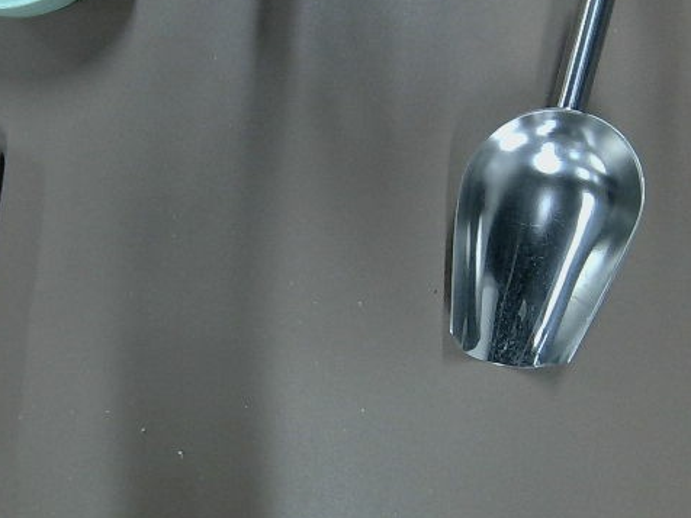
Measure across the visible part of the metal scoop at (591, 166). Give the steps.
Real size ~ 8.0 cm
Endpoints: (503, 126), (643, 190)
Apparent size = sqrt((643 - 503)**2 + (190 - 126)**2) = 154 px
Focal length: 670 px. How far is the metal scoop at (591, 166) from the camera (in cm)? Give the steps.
Distance from the camera = focal length * real size / apparent size = 670 * 8.0 / 154 = 34.8 cm
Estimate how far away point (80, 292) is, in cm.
41.3
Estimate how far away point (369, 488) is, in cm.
39.7
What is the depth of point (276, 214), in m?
0.41
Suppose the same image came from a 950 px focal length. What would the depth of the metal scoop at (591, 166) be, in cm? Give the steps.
Distance from the camera = focal length * real size / apparent size = 950 * 8.0 / 154 = 49.4 cm
